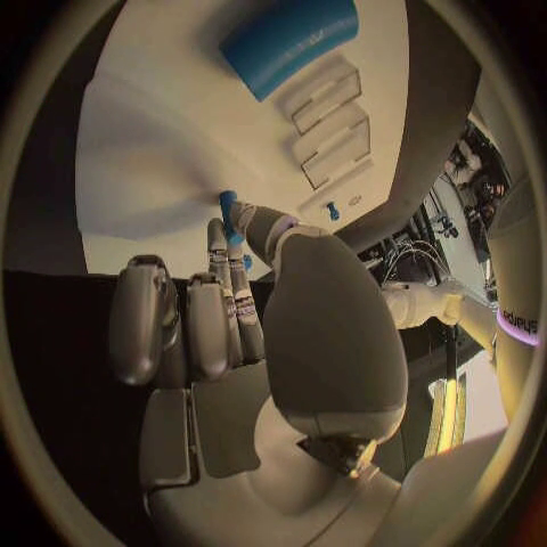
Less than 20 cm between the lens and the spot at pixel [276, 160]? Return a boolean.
True

